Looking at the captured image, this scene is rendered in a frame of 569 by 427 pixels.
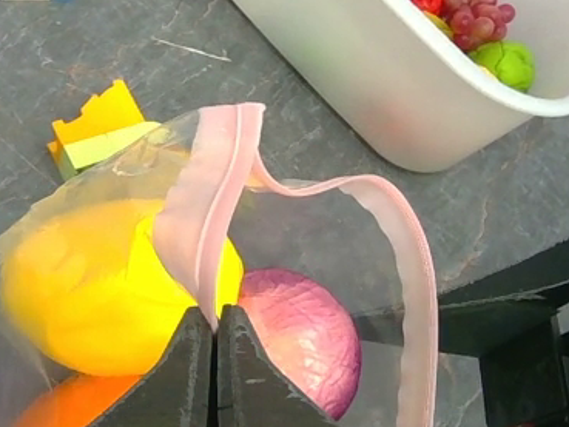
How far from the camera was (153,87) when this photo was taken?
0.529m

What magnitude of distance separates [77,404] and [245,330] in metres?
0.123

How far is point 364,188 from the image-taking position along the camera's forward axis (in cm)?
25.6

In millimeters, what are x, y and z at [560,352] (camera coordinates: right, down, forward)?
(116, 59, 291)

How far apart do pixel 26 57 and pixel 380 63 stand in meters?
0.264

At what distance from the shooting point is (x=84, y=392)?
0.224 metres

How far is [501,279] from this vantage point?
0.291 meters

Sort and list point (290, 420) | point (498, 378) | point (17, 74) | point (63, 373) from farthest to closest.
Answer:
point (17, 74) > point (498, 378) > point (63, 373) > point (290, 420)

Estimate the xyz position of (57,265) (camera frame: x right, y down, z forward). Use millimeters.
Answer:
(-74, 17, 211)

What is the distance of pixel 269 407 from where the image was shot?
89 millimetres

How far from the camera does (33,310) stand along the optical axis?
0.712 feet

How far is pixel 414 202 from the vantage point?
0.592m

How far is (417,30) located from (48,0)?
0.940ft

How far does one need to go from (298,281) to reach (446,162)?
0.340 meters

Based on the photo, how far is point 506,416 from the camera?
0.306 metres

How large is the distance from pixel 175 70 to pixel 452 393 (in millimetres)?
339

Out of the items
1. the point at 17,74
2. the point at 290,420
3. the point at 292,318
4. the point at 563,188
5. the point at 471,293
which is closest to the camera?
the point at 290,420

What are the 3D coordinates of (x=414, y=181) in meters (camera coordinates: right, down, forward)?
(0.113, -0.028, 0.603)

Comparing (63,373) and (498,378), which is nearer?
(63,373)

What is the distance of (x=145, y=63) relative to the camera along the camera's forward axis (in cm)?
53.5

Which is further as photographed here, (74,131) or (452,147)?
(452,147)

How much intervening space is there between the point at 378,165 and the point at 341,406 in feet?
1.181

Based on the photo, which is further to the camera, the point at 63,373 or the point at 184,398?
the point at 63,373
